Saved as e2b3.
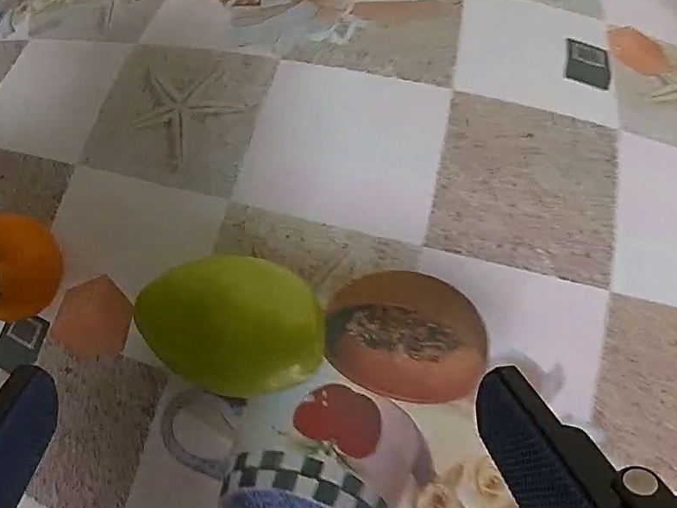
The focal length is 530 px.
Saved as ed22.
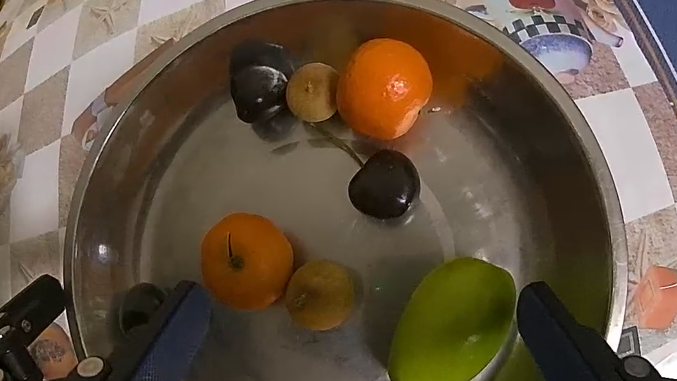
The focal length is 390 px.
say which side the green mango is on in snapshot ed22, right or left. right
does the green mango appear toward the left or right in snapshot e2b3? left
